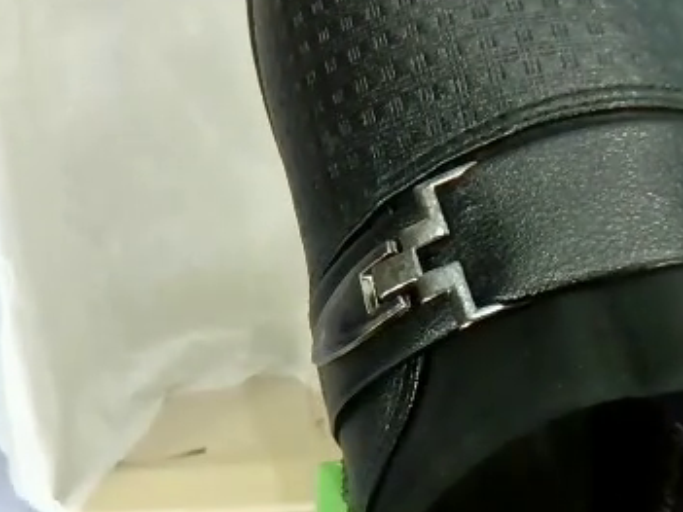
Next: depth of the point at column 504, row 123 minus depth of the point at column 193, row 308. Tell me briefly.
Approximately -23.7 cm.
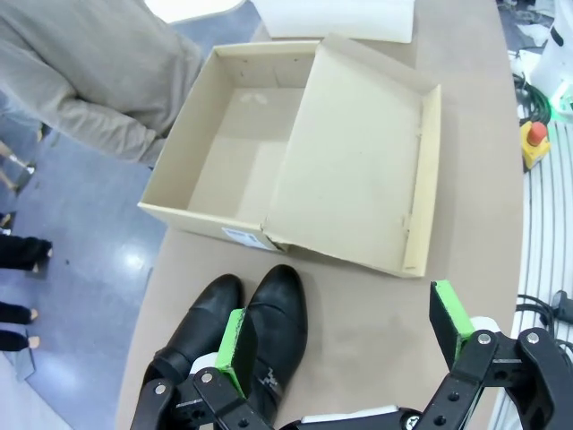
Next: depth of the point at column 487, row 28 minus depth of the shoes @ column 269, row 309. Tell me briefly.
Approximately 11.8 cm.
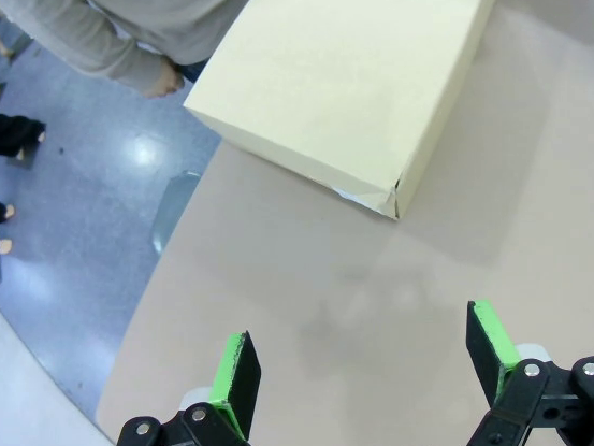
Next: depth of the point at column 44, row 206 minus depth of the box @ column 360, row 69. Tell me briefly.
Approximately 151.3 cm.
